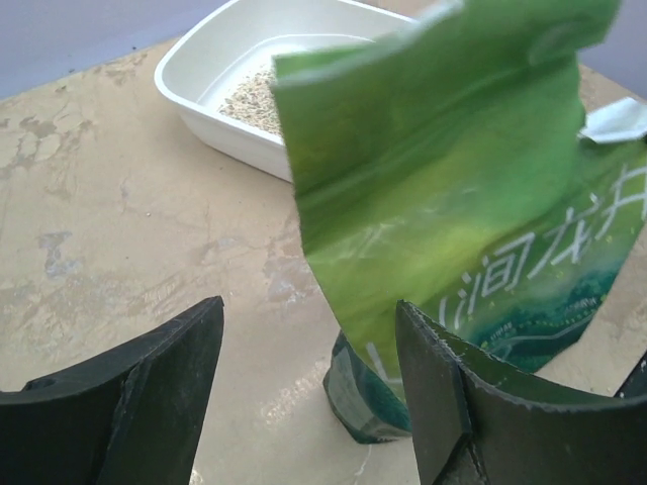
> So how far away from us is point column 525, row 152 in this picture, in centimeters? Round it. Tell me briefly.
The camera is 15cm from point column 525, row 152.
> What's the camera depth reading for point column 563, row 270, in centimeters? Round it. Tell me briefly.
That's 20cm.
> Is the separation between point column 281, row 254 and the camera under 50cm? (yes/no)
yes
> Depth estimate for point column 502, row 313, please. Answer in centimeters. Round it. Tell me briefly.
Around 20cm.
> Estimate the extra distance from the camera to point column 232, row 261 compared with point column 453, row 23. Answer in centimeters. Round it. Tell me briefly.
About 28cm further away.
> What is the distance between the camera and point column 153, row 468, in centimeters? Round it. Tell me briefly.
9cm or so.
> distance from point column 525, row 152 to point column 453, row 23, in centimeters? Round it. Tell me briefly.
Somewhere around 6cm.
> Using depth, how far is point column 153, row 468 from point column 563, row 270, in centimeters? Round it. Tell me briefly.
Estimated: 20cm.
